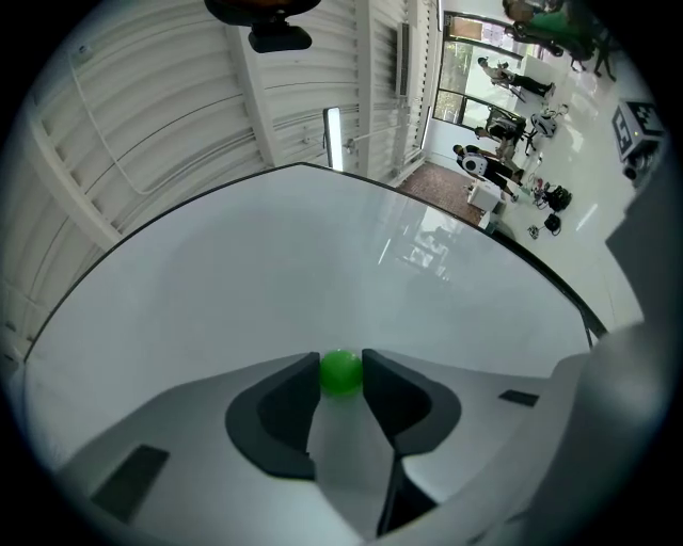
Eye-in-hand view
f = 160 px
Query: Is the round green magnet at pixel <340, 372> less than 200 mm from the camera? Format: JSON
Result: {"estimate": true}
Query: What depth does the camera see point <471, 154> at in mm? Roughly is fine. Format: JSON
Result: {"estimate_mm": 2346}
Query: How far into the scene is point <454, 385>, counting from the camera in mm? Roughly is fine. Format: JSON
Result: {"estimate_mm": 107}
Query: Could you estimate how far point <453, 322> is from the camera in mm? Roughly is fine. Format: JSON
Result: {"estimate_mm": 145}
Query: Which is nearer in depth, point <307, 269> or point <211, 179>? Format: JSON
Result: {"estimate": "point <307, 269>"}
Query: Please compare point <311, 243> and point <326, 159> and say which is nearer to the camera. Format: JSON
Result: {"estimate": "point <311, 243>"}
